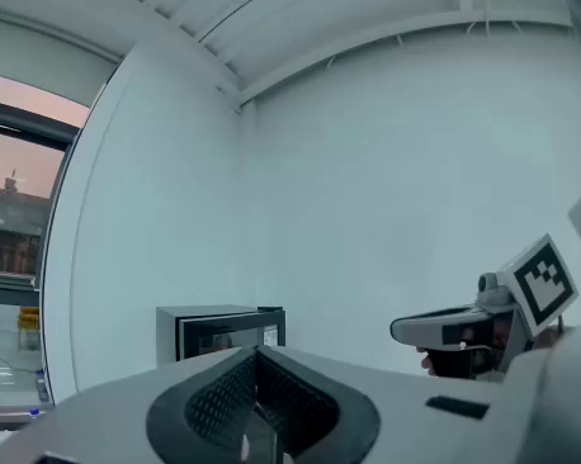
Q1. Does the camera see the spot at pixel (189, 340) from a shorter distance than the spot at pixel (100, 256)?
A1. yes

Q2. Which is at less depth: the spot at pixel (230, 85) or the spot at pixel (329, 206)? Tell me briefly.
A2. Looks like the spot at pixel (329, 206).

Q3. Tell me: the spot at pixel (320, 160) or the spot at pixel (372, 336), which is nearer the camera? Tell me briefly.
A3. The spot at pixel (372, 336) is closer.

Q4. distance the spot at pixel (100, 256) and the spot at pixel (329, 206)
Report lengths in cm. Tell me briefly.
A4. 110.1 centimetres

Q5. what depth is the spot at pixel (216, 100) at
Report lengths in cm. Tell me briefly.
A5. It's roughly 128.3 centimetres from the lens.

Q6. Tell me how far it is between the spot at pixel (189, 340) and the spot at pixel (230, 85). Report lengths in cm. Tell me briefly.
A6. Best guess: 180.0 centimetres.

